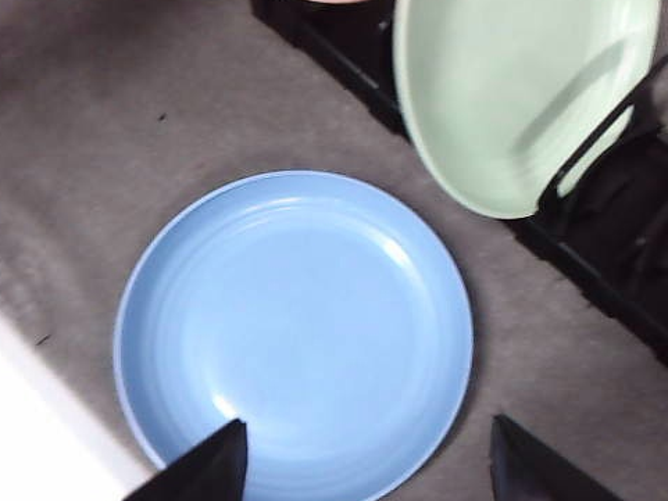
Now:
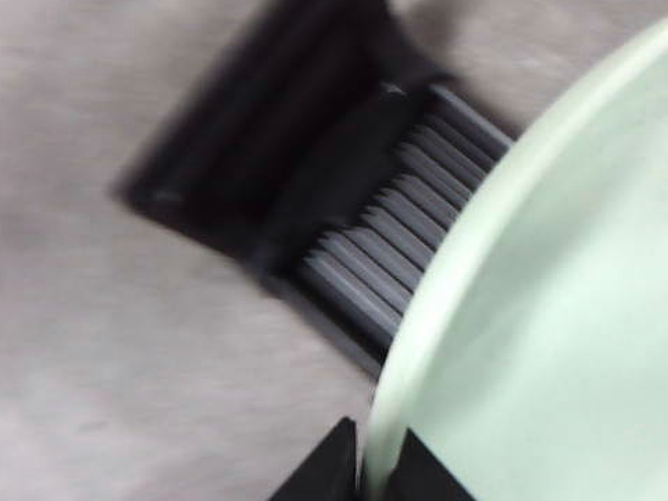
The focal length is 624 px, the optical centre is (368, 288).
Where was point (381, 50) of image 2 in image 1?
out of view
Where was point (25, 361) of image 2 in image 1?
[118, 76]
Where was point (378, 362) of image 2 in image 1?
[363, 68]
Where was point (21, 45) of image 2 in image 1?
out of view
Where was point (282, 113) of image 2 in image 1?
out of view
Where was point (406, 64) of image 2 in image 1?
out of view
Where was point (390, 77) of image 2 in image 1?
out of view
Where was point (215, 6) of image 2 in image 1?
out of view
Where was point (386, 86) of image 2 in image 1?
out of view
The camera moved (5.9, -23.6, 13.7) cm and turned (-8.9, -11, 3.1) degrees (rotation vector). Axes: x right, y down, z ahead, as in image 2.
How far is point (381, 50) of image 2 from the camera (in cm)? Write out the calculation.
Same point in image 1: out of view, so can't triangulate
Depth by eye ≈ 23.1 cm
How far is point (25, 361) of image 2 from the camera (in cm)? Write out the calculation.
Same point in image 1: (118, 76)
Lens distortion: small
With the camera's turn undone = (118, 76) rotated by (8.9, 11, -3.1) degrees = (224, -11)
Shift in y = -11 − 361 = -372 px
Pixels from centre = -11 − 288 = -299 px
Depth = (focal length × move down − pixels from centre × move ahead) / shift = (624 × (-23.6) − (-299) × 13.7) / (-372) = (-14726.4 − (-4096.3)) / (-372) = -10630.1 / (-372) = 28.6 cm
